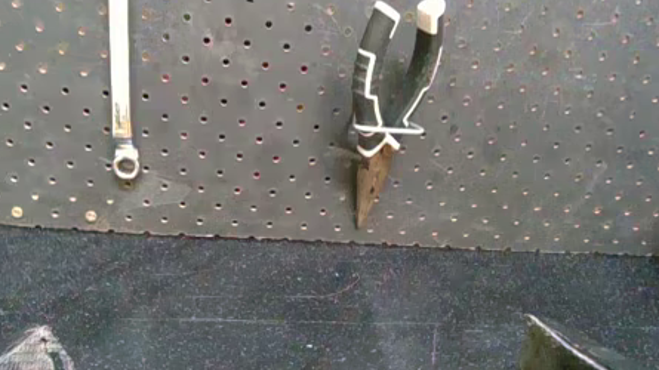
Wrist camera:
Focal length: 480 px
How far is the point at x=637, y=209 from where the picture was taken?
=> Roughly 40.6 cm
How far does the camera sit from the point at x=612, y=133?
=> Roughly 37.5 cm
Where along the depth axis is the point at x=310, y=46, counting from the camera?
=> Roughly 31.3 cm
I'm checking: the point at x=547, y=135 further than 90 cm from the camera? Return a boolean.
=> False
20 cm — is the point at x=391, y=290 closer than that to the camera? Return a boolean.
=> False
